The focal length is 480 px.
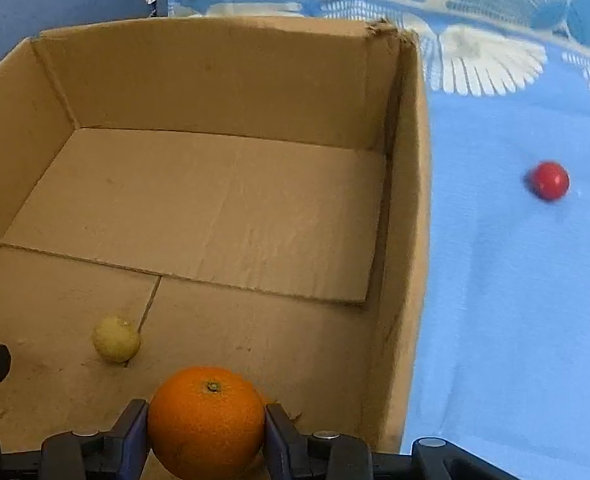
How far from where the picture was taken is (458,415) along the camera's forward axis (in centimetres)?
25.5

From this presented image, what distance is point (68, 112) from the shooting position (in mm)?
369

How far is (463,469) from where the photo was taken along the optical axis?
0.267 ft

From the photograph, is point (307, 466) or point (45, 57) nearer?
point (307, 466)

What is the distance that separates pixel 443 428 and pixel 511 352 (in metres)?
0.07

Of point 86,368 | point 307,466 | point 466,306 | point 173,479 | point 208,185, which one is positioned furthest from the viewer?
point 208,185

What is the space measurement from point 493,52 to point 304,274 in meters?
0.36

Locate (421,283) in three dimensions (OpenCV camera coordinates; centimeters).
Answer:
(4.4, 1.4, 16.0)

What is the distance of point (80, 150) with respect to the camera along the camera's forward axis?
0.36 meters

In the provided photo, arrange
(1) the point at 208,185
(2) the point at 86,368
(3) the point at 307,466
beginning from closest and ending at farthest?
(3) the point at 307,466
(2) the point at 86,368
(1) the point at 208,185

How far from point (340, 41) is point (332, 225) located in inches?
4.60

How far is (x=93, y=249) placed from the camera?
0.30 meters

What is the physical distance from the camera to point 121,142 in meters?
0.37

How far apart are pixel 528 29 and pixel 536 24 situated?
13 mm

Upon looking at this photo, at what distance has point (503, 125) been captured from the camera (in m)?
0.40

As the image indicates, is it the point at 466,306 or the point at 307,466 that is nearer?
the point at 307,466

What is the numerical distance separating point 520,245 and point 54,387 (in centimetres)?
32.8

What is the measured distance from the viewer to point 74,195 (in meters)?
0.34

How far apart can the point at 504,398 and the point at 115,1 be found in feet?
1.68

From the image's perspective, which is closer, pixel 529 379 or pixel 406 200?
pixel 406 200

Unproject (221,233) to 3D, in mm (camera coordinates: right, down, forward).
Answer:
(-47, -4, 307)

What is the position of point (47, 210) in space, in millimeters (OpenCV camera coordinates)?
(-185, -26, 327)

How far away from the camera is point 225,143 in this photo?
361 millimetres
